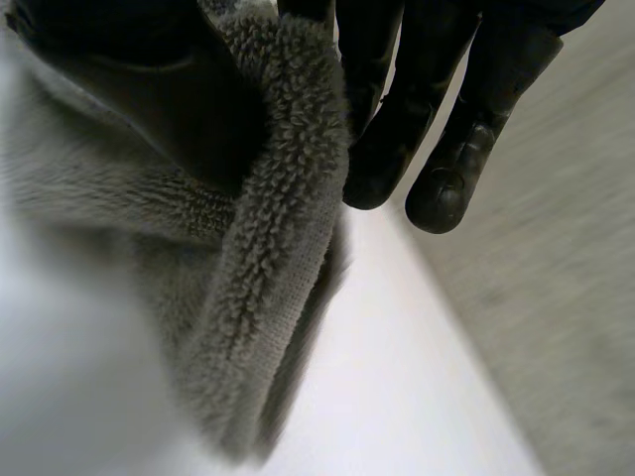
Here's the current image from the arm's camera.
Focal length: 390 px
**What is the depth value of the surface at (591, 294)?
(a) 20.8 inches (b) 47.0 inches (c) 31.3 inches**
a

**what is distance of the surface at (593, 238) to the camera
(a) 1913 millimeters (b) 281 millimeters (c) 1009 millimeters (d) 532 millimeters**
d

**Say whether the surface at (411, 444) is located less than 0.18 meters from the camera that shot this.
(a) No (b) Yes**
a

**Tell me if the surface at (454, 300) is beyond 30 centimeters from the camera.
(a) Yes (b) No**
a

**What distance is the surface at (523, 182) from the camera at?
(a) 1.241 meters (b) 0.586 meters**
b

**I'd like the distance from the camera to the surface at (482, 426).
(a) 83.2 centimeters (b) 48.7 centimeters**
b

